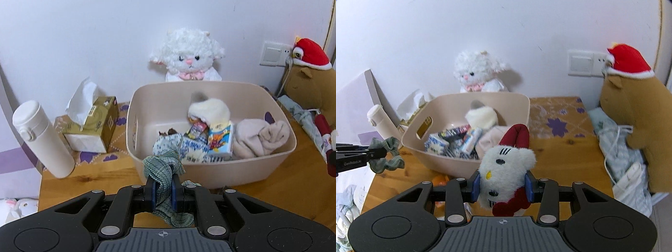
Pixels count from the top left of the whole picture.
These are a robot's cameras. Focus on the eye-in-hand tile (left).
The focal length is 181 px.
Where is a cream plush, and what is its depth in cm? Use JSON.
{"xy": [210, 109], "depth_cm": 37.4}
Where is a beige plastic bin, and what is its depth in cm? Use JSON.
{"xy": [212, 170], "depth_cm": 25.4}
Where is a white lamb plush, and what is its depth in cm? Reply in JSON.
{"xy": [188, 54], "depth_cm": 35.3}
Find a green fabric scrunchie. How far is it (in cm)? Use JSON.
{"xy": [164, 170], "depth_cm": 13.2}
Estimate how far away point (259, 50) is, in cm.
48.7
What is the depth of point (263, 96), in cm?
36.8
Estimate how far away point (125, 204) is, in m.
0.08
